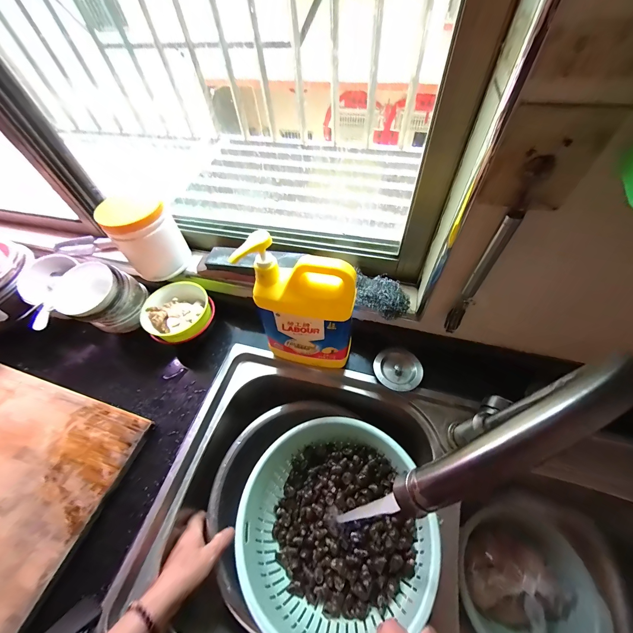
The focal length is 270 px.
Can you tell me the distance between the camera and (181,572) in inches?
13.48

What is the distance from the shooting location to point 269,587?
373 mm

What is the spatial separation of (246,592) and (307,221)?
2.762 feet

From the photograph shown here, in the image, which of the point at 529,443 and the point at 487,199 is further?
the point at 487,199

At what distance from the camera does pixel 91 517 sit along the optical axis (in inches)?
15.41

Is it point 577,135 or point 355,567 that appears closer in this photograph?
point 577,135

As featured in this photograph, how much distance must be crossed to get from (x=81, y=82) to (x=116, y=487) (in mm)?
1223

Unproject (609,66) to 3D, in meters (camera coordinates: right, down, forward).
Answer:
(0.201, -0.171, 0.188)

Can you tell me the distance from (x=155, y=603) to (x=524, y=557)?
1.768 ft

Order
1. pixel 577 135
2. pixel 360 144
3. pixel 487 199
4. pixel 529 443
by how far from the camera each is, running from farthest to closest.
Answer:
pixel 360 144 → pixel 487 199 → pixel 577 135 → pixel 529 443

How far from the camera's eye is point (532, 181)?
251mm

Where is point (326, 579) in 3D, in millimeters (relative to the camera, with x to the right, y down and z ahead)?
(14, 363, 378)

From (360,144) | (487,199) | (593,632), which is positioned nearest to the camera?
(487,199)

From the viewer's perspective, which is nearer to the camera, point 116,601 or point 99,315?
point 116,601

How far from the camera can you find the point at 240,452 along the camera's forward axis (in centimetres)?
49.7

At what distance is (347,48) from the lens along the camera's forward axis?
710mm

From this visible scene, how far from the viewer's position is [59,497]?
16.00 inches

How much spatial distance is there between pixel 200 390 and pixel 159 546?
0.737 ft

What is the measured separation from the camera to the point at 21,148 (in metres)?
0.49

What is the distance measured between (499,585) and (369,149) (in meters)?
1.05

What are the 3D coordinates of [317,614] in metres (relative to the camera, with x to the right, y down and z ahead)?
(0.001, 0.398, 0.366)

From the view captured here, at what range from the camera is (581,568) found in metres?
0.42

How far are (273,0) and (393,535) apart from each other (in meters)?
1.12
